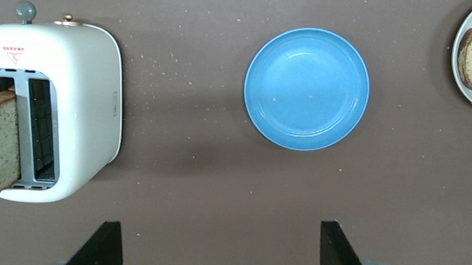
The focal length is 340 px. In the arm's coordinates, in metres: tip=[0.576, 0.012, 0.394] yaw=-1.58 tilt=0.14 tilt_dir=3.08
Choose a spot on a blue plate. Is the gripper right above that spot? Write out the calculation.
Blue plate: at (307, 86)
Spot straight below the gripper: (238, 83)
Gap right in the picture ≈ 0.112 m
Gap up in the picture ≈ -0.005 m
Picture right, in the arm's axes = (cos(yaw), sin(yaw)) = (cos(-1.58), sin(-1.58)) = (-0.009, -1.000)
Picture up, in the arm's axes = (-sin(yaw), cos(yaw)) = (1.000, -0.009)
Move = gap right × picture right + gap up × picture up = 0.112 × (-0.009, -1.000) + (-0.005) × (1.000, -0.009) = (-0.006, -0.112) m
New position = tip + move = (0.576, 0.012) + (-0.006, -0.112) = (0.570, -0.100) m
Distance to move = √((-0.006)² + (-0.112)²) = 0.112 m
Lined up (within 0.02 m)? 0.112 ≥ 0.02, so no
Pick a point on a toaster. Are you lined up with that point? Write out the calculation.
Toaster: at (62, 64)
Spot straight below the gripper: (238, 83)
Gap right in the picture ≈ -0.200 m
Gap up in the picture ≈ 0.056 m
Picture right, in the arm's axes = (cos(yaw), sin(yaw)) = (cos(-1.58), sin(-1.58)) = (-0.009, -1.000)
Picture up, in the arm's axes = (-sin(yaw), cos(yaw)) = (1.000, -0.009)
Move = gap right × picture right + gap up × picture up = -0.200 × (-0.009, -1.000) + 0.056 × (1.000, -0.009) = (0.058, 0.199) m
New position = tip + move = (0.576, 0.012) + (0.058, 0.199) = (0.634, 0.211) m
Distance to move = √(0.058² + 0.199²) = 0.207 m
Lined up (within 0.02 m)? 0.207 ≥ 0.02, so no
